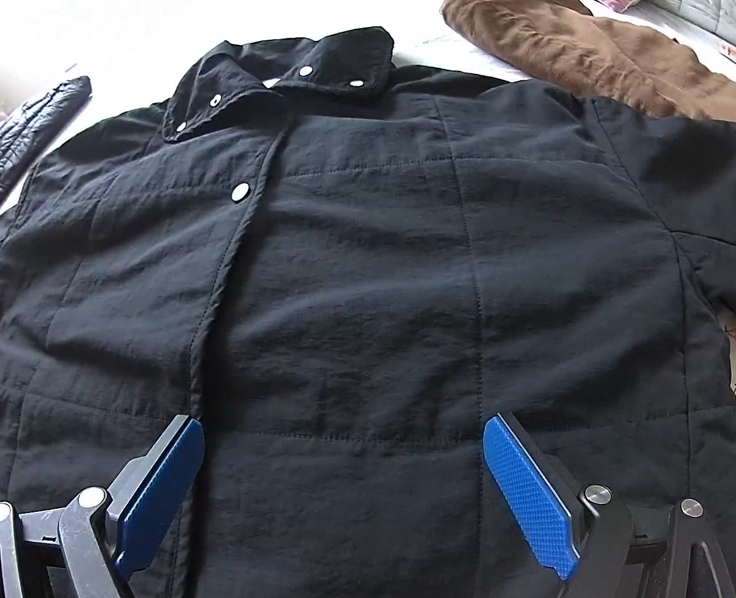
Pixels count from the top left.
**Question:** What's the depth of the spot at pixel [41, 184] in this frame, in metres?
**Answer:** ~0.270 metres

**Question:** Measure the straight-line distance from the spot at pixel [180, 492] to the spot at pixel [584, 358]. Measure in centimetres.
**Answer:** ~17.3 centimetres

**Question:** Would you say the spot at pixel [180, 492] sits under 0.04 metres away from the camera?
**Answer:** no

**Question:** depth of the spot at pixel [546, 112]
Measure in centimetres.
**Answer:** ~26.4 centimetres

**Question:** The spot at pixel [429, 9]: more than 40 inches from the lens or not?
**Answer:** no

